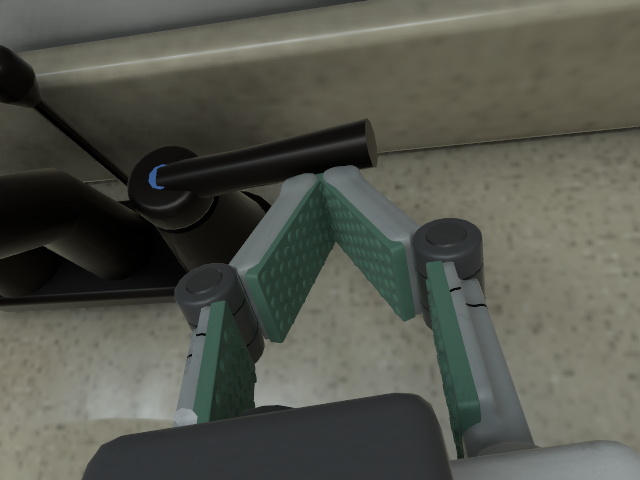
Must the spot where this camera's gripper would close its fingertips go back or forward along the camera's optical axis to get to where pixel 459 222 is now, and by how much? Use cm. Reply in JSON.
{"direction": "back", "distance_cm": 4.1}

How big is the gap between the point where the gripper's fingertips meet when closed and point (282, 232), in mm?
28

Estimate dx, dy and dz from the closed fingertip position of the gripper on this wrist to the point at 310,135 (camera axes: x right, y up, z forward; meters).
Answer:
(-0.006, 0.026, 0.002)

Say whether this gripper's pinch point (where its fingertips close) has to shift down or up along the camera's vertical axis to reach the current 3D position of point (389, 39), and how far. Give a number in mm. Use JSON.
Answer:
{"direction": "up", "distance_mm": 64}

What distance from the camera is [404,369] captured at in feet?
0.710

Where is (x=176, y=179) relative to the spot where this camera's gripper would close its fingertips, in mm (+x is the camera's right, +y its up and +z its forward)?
(-52, 13, 15)

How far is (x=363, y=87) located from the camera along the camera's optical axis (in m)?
0.203

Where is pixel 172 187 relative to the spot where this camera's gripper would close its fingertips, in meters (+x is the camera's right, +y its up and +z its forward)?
(-0.054, 0.011, 0.017)

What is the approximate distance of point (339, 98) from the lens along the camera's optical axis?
0.209m

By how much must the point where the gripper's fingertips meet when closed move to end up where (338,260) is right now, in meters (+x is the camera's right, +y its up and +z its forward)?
(0.006, -0.017, 0.081)

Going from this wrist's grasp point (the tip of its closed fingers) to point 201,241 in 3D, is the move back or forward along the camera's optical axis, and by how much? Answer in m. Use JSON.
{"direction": "forward", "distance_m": 0.037}

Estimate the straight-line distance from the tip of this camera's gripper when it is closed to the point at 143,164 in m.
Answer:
0.073

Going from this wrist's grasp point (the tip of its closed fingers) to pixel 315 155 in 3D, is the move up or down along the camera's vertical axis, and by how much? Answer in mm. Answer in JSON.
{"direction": "up", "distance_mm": 19}

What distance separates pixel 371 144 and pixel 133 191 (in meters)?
0.086

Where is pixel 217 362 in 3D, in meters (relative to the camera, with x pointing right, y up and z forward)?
(-0.020, -0.024, 0.100)

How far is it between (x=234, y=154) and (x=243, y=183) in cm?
1.0

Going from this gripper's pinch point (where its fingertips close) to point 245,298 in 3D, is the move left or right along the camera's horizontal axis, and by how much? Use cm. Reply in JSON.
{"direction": "left", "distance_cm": 2.1}

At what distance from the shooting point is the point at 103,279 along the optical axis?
0.778ft

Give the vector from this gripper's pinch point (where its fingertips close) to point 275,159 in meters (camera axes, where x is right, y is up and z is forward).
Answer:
(-0.017, 0.018, 0.003)
